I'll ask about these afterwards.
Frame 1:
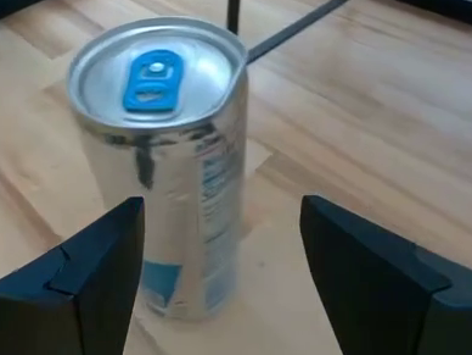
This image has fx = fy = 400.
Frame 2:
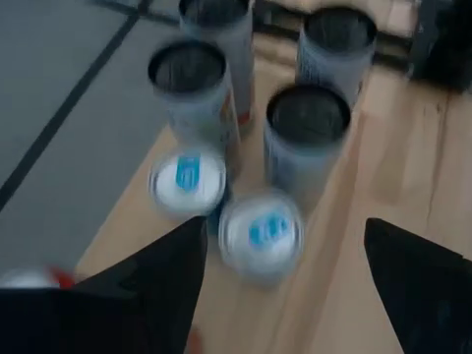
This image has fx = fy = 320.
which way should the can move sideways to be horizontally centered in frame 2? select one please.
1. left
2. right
1. left
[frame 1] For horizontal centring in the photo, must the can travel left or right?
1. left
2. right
2. right
